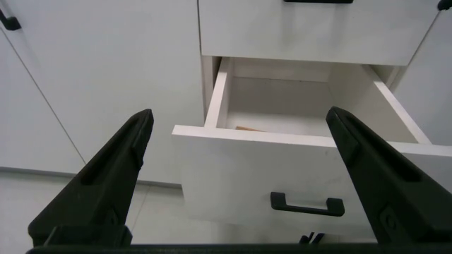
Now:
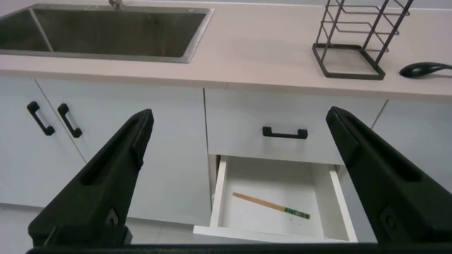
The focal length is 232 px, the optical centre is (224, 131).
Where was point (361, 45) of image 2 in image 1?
out of view
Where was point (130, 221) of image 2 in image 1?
hidden
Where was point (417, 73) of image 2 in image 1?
out of view
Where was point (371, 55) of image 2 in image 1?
out of view
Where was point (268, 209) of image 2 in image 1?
hidden
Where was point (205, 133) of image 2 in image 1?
[196, 11]
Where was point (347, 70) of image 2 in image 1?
out of view
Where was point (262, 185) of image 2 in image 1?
[275, 120]
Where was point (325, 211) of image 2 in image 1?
hidden
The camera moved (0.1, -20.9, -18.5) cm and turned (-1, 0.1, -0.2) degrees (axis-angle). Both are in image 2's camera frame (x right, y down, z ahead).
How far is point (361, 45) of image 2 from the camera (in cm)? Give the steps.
Same point in image 1: out of view, so can't triangulate
Estimated depth ≈ 60.2 cm
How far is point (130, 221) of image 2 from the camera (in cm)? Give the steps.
Same point in image 1: hidden, so can't triangulate
Estimated depth ≈ 95.3 cm
